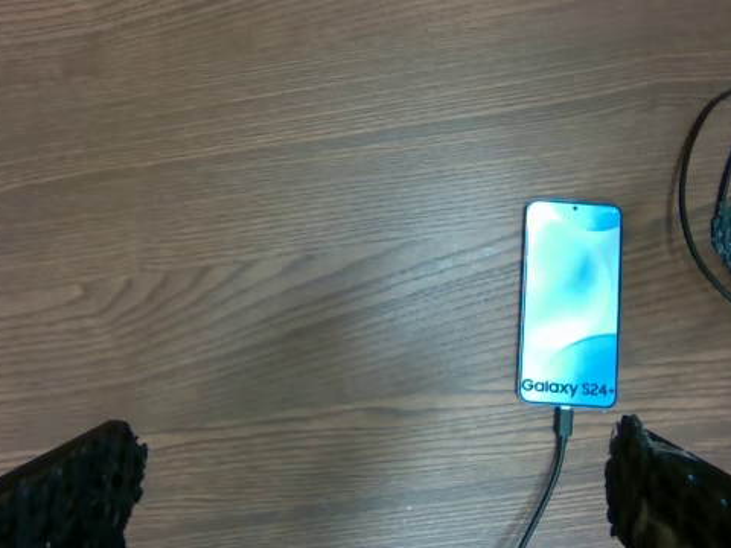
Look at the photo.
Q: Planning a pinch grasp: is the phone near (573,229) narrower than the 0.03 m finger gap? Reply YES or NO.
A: NO
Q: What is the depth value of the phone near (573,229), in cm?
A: ~39 cm
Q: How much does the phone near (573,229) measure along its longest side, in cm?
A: ~16 cm
